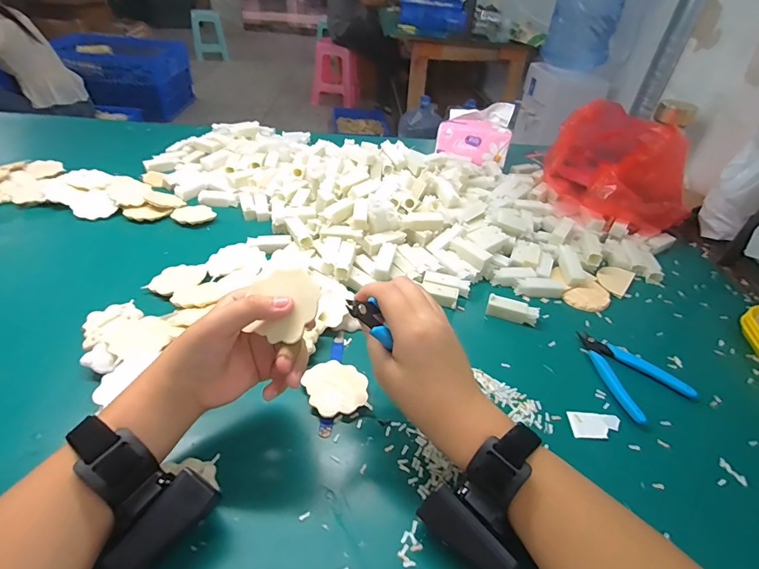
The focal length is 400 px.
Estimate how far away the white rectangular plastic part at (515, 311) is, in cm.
49.7
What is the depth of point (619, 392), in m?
0.44
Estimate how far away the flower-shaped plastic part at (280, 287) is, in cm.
30.5
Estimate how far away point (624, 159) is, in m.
0.61
